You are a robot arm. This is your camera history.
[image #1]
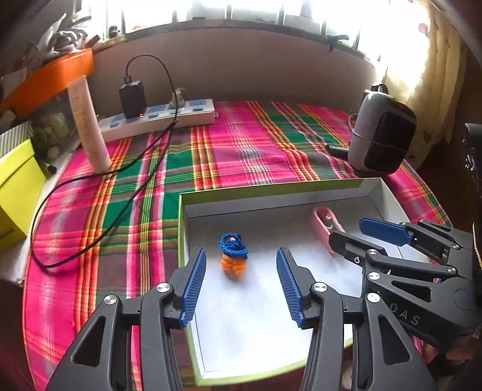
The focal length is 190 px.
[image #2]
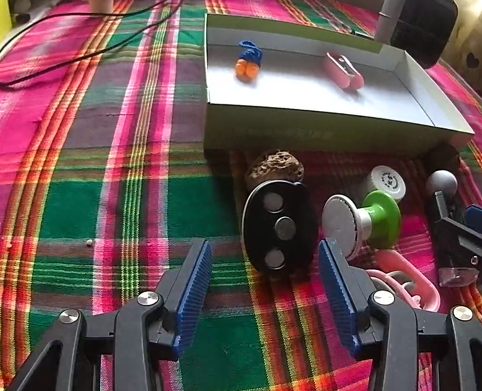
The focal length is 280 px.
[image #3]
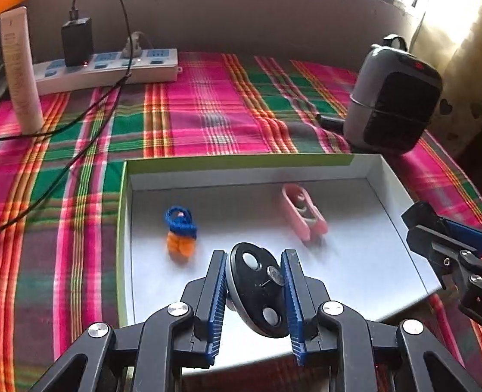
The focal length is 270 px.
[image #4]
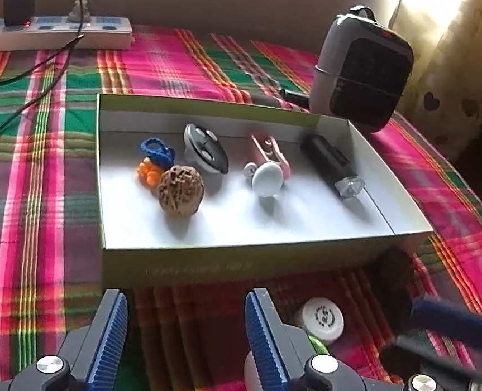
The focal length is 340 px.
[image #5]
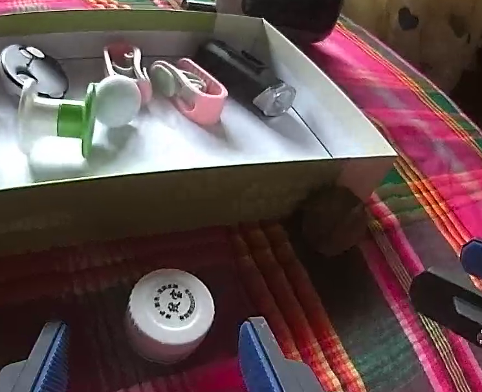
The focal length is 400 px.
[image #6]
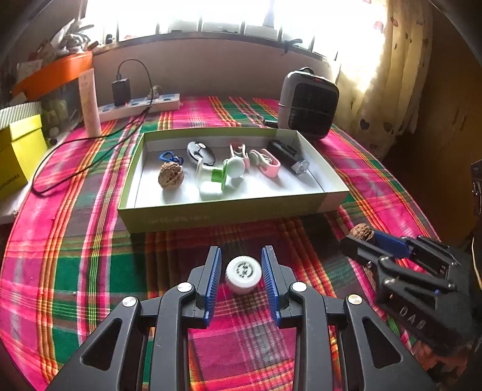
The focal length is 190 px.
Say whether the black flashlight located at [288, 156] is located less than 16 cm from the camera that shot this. No.
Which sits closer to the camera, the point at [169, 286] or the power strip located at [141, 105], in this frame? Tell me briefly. The point at [169, 286], it seems.
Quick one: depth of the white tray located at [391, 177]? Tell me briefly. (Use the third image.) Around 23.2 cm.
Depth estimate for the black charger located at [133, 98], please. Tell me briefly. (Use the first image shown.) Roughly 25.1 cm from the viewpoint.
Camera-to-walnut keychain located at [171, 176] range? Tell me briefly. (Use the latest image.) Somewhere near 18.4 cm.
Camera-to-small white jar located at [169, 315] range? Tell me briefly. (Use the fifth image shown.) Looks like 11.4 cm.
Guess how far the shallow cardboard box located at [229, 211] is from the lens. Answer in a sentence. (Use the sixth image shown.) Its depth is about 16.4 cm.
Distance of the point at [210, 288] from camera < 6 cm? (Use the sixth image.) No.
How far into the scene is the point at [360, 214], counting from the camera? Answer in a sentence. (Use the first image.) It's 19.5 cm away.
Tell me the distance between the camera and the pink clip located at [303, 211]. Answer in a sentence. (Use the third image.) That's 20.8 cm.
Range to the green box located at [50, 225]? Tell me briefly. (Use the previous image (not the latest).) Maybe 12.3 cm.
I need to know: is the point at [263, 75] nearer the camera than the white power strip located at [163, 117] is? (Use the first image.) No.
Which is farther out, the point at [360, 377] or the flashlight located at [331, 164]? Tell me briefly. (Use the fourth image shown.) the flashlight located at [331, 164]
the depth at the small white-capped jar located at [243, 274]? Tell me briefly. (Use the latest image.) 12.8 cm, roughly.
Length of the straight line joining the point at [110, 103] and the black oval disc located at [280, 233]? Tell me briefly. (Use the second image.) Around 15.6 cm.
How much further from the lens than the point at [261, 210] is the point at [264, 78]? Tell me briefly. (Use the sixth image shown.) About 36.8 cm.
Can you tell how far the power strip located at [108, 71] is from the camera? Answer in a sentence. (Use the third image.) I'd estimate 29.8 cm.
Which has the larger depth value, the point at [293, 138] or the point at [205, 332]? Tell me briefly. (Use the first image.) The point at [293, 138], by depth.
